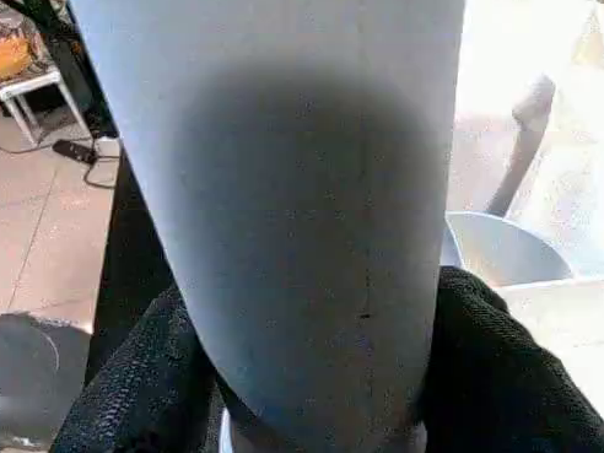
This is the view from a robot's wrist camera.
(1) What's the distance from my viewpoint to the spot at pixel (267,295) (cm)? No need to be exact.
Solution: 6 cm.
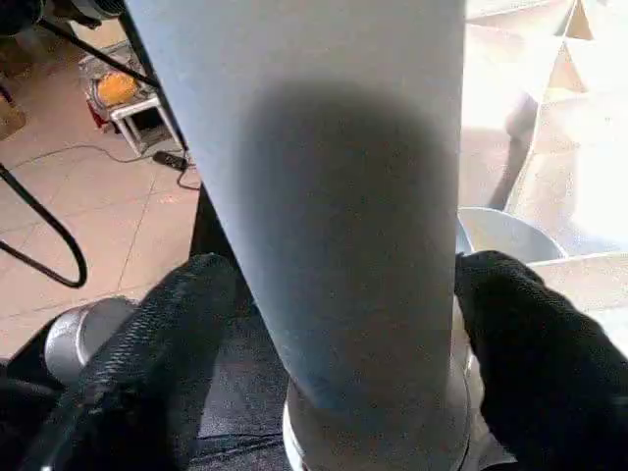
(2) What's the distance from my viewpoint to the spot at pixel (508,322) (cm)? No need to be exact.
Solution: 8 cm.
